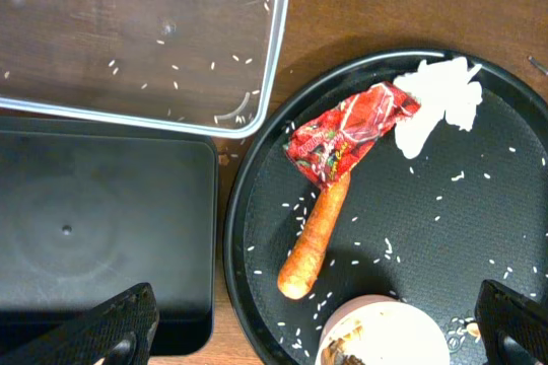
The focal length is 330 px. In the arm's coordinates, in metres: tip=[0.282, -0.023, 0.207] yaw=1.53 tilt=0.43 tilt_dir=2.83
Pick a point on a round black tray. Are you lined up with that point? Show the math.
Round black tray: pixel (501, 203)
Going straight down, the gripper lands at: (289, 209)
Offset right in the picture ≈ 0.218 m
Offset up in the picture ≈ 0.004 m
Picture right, in the arm's axes = (cos(yaw), sin(yaw)) = (cos(1.53), sin(1.53)) = (0.041, 0.999)
Picture up, in the arm's axes = (-sin(yaw), cos(yaw)) = (-0.999, 0.041)
Move = offset right × picture right + offset up × picture up = 0.218 × (0.041, 0.999) + 0.004 × (-0.999, 0.041) = (0.005, 0.218) m
New position = tip + move = (0.282, -0.023) + (0.005, 0.218) = (0.287, 0.195) m
Length of the move = √(0.005² + 0.218²) = 0.218 m
Lined up (within 0.02 m)? 0.218 ≥ 0.02, so no
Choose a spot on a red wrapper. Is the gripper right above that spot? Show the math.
Red wrapper: pixel (343, 132)
Going straight down, the gripper lands at: (289, 209)
Offset right in the picture ≈ 0.049 m
Offset up in the picture ≈ 0.072 m
Picture right, in the arm's axes = (cos(yaw), sin(yaw)) = (cos(1.53), sin(1.53)) = (0.041, 0.999)
Picture up, in the arm's axes = (-sin(yaw), cos(yaw)) = (-0.999, 0.041)
Move = offset right × picture right + offset up × picture up = 0.049 × (0.041, 0.999) + 0.072 × (-0.999, 0.041) = (-0.070, 0.052) m
New position = tip + move = (0.282, -0.023) + (-0.070, 0.052) = (0.212, 0.029) m
Length of the move = √((-0.070)² + 0.052²) = 0.087 m
Lined up (within 0.02 m)? 0.087 ≥ 0.02, so no
